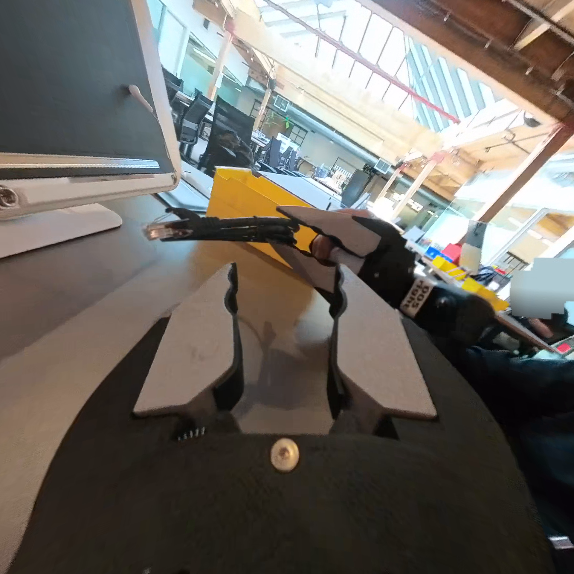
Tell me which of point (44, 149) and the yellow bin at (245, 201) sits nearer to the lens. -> Point (44, 149), by the look of it.
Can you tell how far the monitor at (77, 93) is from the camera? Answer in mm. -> Close to 192 millimetres.
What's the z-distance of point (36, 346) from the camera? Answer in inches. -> Approximately 6.6 inches.
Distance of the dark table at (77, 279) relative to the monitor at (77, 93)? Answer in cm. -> My estimate is 15.4 centimetres.
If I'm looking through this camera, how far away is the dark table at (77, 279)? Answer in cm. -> The dark table at (77, 279) sits about 22.6 centimetres away.
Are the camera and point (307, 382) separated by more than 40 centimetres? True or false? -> false
